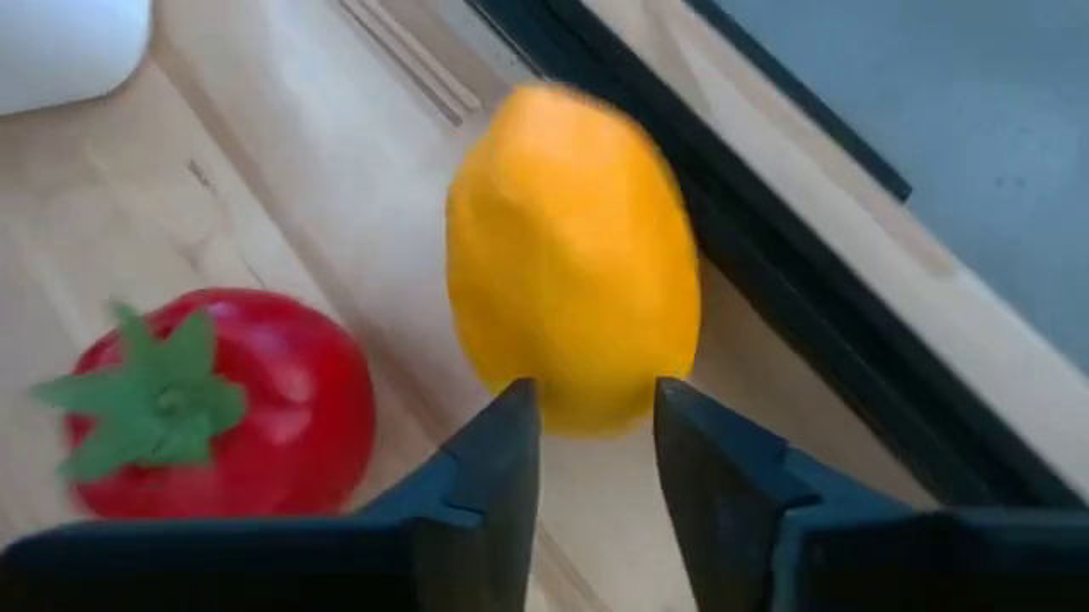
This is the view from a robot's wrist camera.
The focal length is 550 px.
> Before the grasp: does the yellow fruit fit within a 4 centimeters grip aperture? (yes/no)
no
